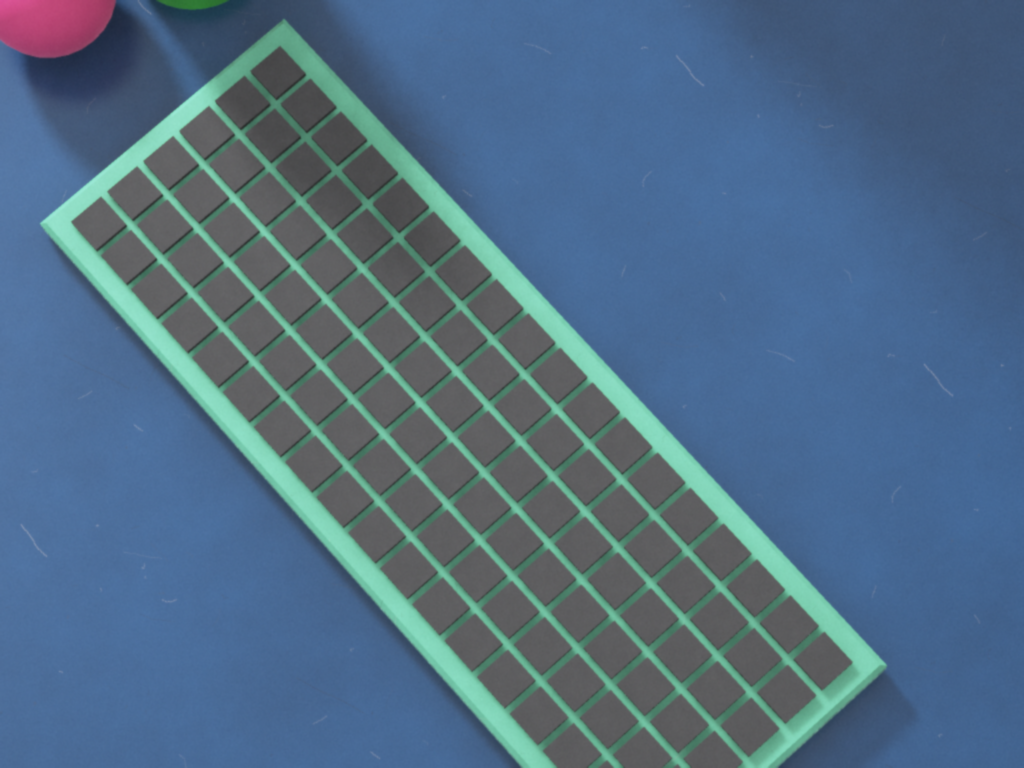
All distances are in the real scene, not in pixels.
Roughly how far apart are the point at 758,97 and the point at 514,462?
7.27 inches

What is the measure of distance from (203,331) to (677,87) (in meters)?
0.217

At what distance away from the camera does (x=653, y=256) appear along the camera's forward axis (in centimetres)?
119.9

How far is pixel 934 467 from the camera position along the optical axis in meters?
1.173

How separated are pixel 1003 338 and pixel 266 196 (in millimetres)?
300

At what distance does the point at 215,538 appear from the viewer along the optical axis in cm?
117.8

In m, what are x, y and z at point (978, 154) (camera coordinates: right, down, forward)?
(0.189, -0.093, 1.203)

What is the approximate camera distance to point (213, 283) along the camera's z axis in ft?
3.892

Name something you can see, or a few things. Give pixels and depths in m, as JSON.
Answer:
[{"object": "keyboard", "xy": [454, 434], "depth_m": 1.170}]

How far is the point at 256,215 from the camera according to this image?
119.2cm

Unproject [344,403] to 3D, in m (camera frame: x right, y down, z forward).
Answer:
(-0.066, 0.008, 1.175)

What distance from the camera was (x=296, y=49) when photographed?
3.976 feet

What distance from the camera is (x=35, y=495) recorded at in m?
1.186

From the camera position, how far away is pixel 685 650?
3.748 feet

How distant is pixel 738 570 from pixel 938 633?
82mm

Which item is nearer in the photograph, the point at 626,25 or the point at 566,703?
the point at 566,703
